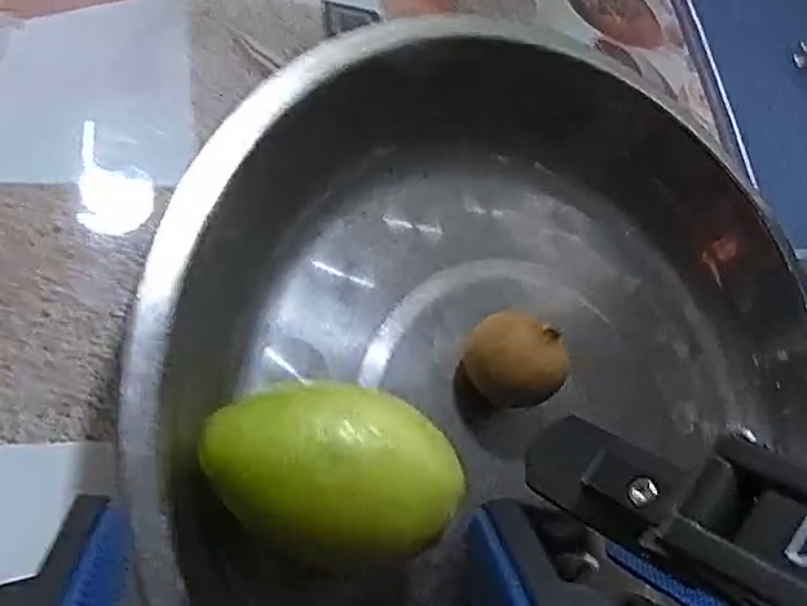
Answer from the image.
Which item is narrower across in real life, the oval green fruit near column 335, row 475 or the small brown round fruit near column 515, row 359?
small brown round fruit

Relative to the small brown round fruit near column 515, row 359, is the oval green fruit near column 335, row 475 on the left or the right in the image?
left

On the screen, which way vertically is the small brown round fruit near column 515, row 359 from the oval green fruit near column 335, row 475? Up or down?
up

